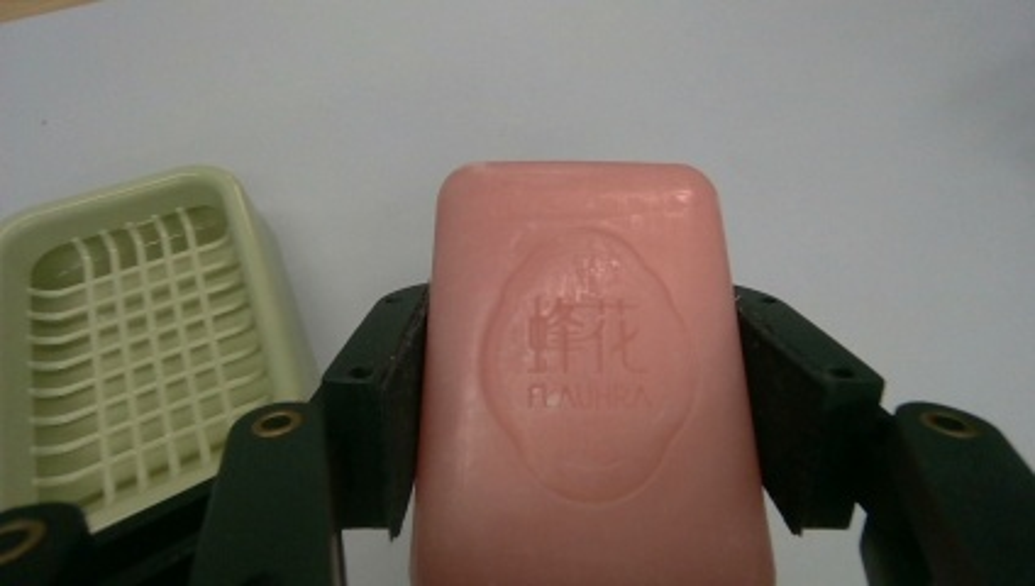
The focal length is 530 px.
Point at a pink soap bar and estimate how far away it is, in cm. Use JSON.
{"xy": [591, 487], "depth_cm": 7.3}
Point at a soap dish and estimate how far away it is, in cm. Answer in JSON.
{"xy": [152, 345], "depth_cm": 17.6}
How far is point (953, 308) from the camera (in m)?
0.217
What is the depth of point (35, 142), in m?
0.239
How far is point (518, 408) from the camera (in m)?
0.077
